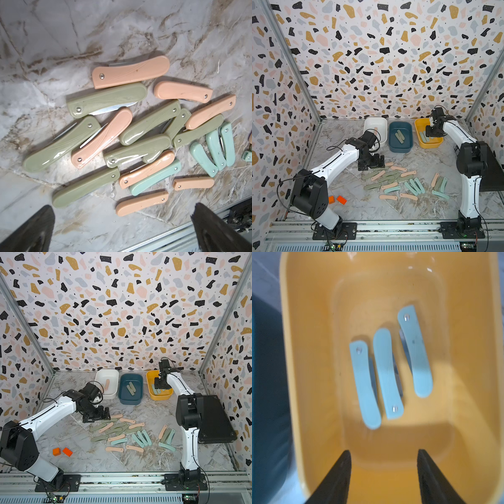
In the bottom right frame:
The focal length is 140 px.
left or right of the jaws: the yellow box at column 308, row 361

left

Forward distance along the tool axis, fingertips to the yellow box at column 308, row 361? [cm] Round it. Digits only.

6

